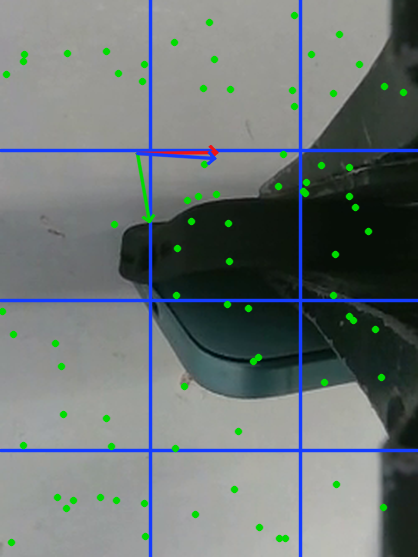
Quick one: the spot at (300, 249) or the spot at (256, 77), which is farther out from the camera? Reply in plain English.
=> That would be the spot at (256, 77).
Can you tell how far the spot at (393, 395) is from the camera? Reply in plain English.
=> About 3.0 in.
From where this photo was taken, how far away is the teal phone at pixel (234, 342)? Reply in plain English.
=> About 5.2 in from the camera.
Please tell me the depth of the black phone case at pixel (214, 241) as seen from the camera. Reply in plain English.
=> About 5.1 in.
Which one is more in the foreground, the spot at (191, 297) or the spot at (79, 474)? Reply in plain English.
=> The spot at (191, 297), I think.
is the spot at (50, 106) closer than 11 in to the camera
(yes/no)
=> yes
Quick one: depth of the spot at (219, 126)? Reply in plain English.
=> Estimated at 6.7 in.
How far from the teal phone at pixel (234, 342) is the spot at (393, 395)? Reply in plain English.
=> My estimate is 2.2 in.
